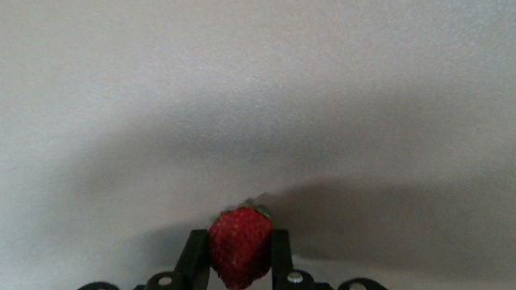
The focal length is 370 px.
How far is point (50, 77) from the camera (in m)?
0.199
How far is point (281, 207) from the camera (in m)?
0.164
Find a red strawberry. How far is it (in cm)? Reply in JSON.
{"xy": [239, 234], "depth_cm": 14.6}
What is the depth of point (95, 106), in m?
0.192
